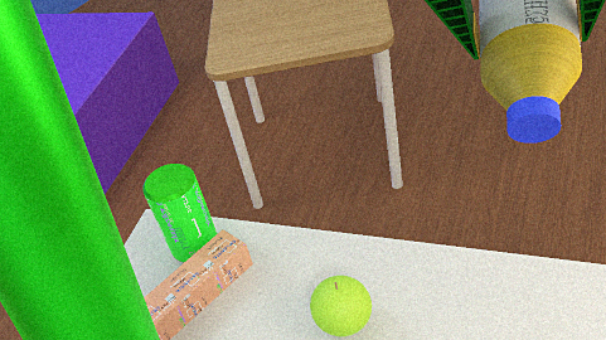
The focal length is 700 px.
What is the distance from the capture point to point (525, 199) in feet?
5.89

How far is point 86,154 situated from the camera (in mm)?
254

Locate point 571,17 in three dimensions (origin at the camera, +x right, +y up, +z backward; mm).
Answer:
(165, 94, -462)

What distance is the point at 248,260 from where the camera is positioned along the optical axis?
86.7 centimetres

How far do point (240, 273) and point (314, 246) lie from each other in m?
0.10

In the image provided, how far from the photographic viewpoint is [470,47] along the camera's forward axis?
48.2cm

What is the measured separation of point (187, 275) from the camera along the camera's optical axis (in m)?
0.83

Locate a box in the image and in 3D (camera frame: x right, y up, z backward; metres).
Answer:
(197,283), at (-0.126, -0.135, -0.816)

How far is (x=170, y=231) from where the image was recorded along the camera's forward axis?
0.85m

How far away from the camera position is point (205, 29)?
2.71 m

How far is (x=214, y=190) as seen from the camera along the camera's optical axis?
2022 millimetres

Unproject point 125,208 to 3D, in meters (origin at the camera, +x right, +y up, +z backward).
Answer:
(-0.527, -0.114, -2.034)

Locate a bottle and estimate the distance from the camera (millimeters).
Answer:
[529,42], 443 millimeters

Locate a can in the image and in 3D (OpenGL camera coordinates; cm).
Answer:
[179,209], at (-14.9, -4.8, -82.9)
